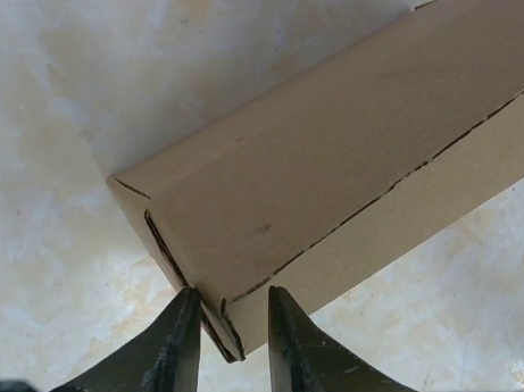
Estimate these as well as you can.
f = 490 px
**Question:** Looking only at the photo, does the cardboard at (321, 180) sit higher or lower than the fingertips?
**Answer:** higher

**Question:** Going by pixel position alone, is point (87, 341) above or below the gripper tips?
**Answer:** below

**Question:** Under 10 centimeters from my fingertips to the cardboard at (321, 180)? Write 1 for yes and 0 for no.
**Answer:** 1

